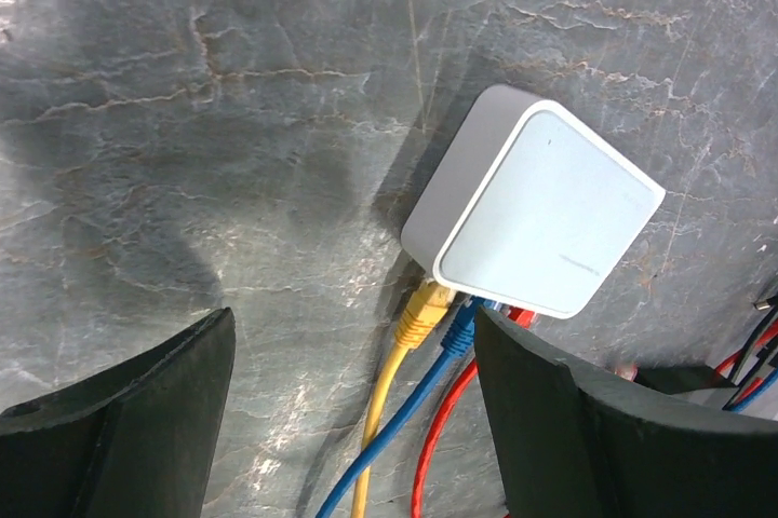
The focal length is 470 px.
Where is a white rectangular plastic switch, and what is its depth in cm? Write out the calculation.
Position in the image: (536, 207)
Endpoints: (465, 291), (586, 127)
Size in pixels = √((586 - 465)² + (291 - 127)²) = 204 px
Actual size ≈ 6.7 cm
Depth = focal length · actual size / size in pixels = 470 · 6.7 / 204 = 15.4 cm
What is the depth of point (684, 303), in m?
0.324
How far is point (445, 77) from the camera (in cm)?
14.8
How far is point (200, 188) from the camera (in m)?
0.132
